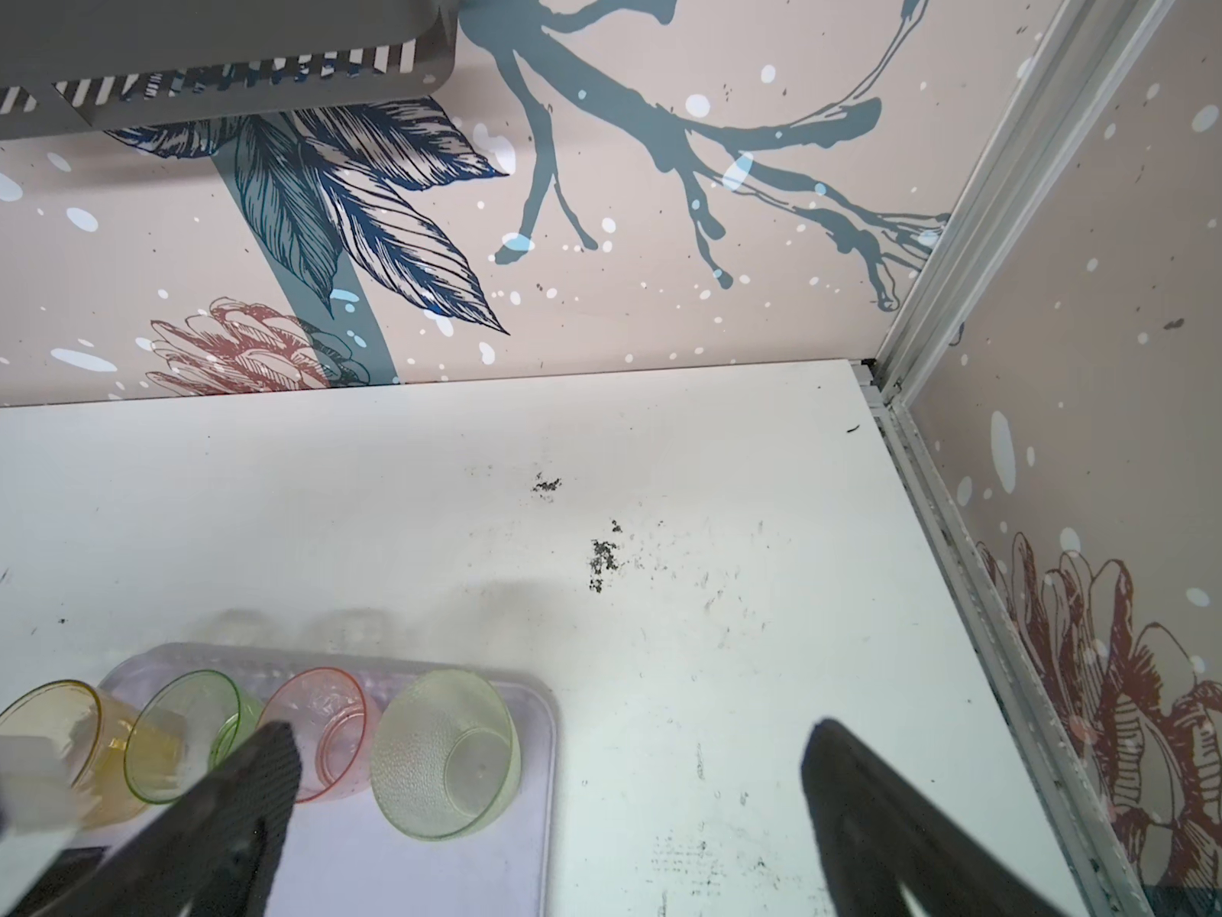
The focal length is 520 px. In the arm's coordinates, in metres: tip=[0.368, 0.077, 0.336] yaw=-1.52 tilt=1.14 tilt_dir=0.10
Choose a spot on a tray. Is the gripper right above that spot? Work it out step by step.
Tray: pixel (352, 867)
Spot straight below the gripper: (595, 844)
Offset right in the picture ≈ -0.166 m
Offset up in the picture ≈ -0.011 m
Picture right, in the arm's axes = (cos(yaw), sin(yaw)) = (cos(-1.52), sin(-1.52)) = (0.051, -0.999)
Picture up, in the arm's axes = (-sin(yaw), cos(yaw)) = (0.999, 0.051)
Move = offset right * picture right + offset up * picture up = -0.166 * (0.051, -0.999) + (-0.011) * (0.999, 0.051) = (-0.019, 0.165) m
Target = tip + move = (0.368, 0.077) + (-0.019, 0.165) = (0.349, 0.242) m
Length of the move = sqrt((-0.019)^2 + 0.165^2) = 0.166 m
Lined up (within 0.02 m)? 0.166 >= 0.02, so no
